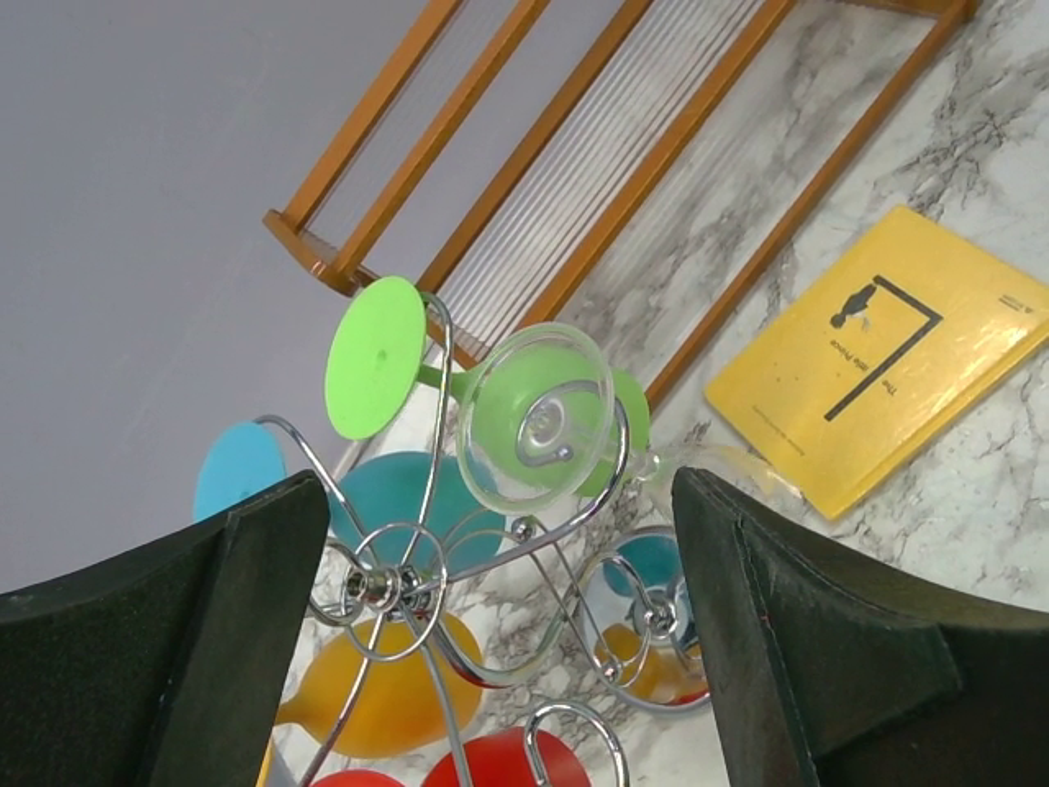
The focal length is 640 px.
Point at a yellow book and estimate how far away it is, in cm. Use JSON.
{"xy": [915, 320], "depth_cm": 47.3}
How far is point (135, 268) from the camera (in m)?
0.547
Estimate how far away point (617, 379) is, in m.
0.378
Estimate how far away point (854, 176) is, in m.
0.548
